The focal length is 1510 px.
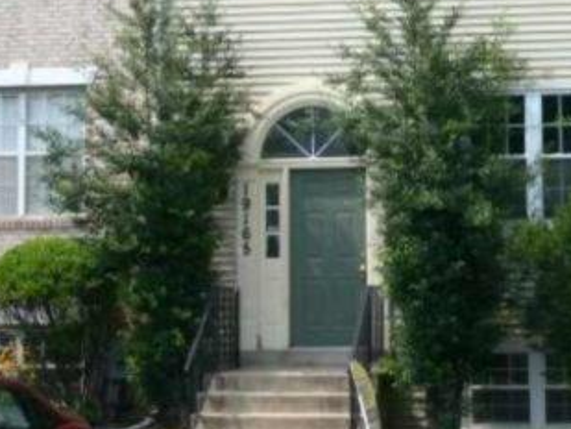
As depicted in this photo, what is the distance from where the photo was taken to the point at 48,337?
56.7 ft

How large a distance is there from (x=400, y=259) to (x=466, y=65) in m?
2.12

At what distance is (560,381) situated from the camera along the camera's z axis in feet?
54.6

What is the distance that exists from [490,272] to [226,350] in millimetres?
3324

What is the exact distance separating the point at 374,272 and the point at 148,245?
2.54 metres

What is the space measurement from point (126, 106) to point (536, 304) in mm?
4926

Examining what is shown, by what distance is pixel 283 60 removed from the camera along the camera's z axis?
17476 mm

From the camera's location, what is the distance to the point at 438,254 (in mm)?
15139

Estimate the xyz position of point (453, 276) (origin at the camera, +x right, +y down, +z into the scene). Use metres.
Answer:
(1.69, 0.62, 15.13)

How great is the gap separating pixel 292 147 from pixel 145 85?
1896 mm

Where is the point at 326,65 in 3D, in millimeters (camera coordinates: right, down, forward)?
(465, -1710, 17318)

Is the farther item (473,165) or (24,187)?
(24,187)

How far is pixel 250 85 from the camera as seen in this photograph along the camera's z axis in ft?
57.4

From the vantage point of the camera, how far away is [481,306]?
15.5m

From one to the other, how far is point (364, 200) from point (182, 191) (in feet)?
6.72

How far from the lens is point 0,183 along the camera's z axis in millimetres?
18554

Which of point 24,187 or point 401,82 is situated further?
point 24,187

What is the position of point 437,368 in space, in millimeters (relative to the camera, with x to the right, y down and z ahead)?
(1533, 1560, 15307)

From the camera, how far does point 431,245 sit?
49.7ft

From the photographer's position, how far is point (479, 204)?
14.8 m
